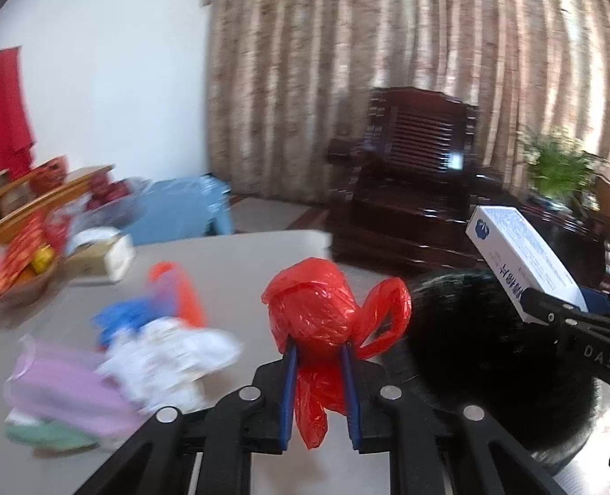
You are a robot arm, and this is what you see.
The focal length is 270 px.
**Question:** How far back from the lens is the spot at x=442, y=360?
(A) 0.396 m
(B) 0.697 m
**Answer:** (A)

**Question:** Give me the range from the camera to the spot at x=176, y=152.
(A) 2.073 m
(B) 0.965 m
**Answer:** (A)

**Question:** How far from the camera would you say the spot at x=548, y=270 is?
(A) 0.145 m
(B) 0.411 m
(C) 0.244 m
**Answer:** (A)

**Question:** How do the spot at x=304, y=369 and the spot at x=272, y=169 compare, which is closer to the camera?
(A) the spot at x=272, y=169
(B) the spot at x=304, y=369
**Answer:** (B)

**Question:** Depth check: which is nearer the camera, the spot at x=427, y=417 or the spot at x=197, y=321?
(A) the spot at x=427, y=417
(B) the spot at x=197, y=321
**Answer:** (A)

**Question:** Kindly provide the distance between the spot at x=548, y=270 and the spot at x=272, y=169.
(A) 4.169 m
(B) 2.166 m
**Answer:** (B)

